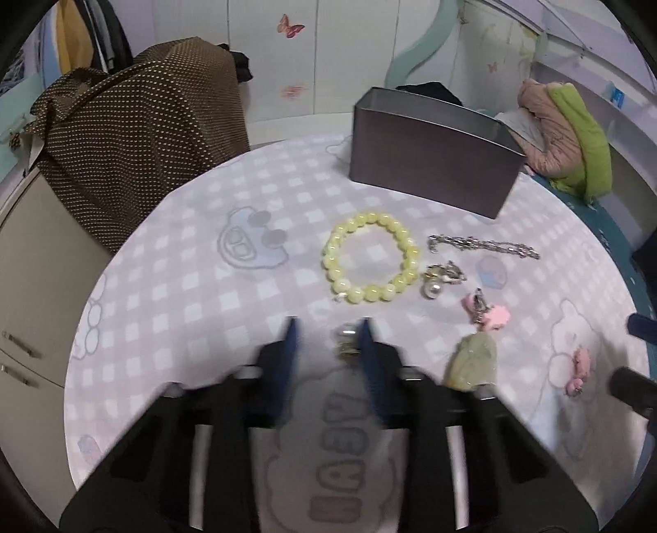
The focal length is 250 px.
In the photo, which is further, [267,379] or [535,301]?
[535,301]

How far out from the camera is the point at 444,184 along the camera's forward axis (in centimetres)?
18.3

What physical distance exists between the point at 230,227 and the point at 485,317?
0.18 metres

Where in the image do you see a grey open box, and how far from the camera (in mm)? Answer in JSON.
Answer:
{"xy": [431, 163], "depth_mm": 174}

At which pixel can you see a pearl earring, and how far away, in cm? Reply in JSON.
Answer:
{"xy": [347, 338], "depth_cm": 12.7}

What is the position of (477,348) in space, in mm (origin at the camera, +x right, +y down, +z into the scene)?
(80, 45, 112)

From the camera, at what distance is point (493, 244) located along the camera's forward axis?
0.17 m

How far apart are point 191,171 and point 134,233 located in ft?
1.17

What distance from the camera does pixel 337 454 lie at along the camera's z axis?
90mm

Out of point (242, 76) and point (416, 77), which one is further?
point (416, 77)

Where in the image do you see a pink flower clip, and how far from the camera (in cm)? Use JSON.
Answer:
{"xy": [488, 313], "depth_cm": 12.8}

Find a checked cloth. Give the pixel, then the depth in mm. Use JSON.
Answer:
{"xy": [184, 287], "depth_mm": 143}

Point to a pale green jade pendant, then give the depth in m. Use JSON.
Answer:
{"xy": [474, 362], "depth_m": 0.108}

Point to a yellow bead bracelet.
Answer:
(371, 256)

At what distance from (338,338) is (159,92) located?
528 millimetres

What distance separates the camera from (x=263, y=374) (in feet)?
0.26

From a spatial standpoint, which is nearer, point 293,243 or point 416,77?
point 293,243

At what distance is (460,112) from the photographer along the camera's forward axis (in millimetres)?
199

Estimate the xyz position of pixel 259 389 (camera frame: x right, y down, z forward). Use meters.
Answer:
(-0.023, 0.042, 0.075)

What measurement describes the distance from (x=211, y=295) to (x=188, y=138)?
441 millimetres

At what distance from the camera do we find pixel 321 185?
20.7 cm

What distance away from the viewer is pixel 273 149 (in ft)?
0.81

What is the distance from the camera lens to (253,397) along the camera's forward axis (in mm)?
72
